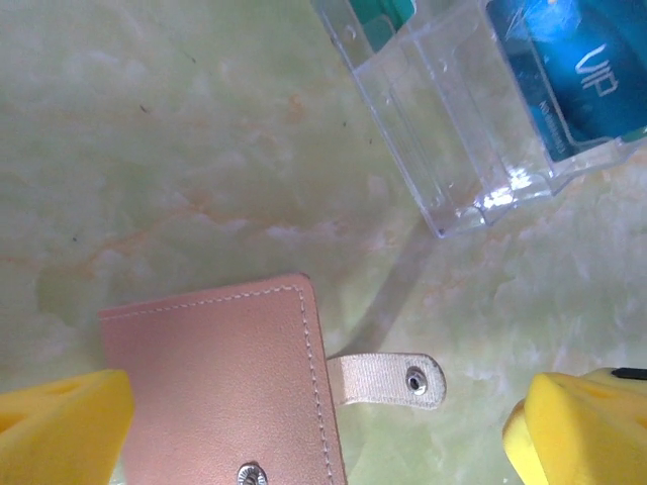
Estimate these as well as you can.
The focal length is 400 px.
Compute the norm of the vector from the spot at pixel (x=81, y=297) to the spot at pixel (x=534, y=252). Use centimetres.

Approximately 26.2 cm.

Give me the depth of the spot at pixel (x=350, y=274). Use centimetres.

Approximately 18.9 cm.

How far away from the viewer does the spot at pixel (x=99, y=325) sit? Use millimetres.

Approximately 135 mm.

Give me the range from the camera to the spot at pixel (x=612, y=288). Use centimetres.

Approximately 31.9 cm.

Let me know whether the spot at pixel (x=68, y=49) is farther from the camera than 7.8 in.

Nope.

